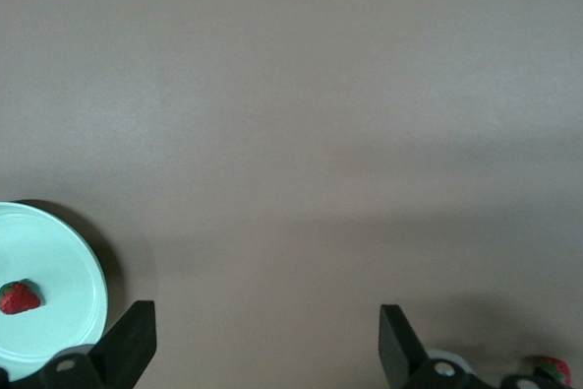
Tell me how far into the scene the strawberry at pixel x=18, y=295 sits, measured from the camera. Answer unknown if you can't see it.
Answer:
approximately 38.3 cm
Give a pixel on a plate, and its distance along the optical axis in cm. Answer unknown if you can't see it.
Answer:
x=53, y=247, 39.8 cm
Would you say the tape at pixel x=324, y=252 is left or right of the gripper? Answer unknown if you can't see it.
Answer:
unknown
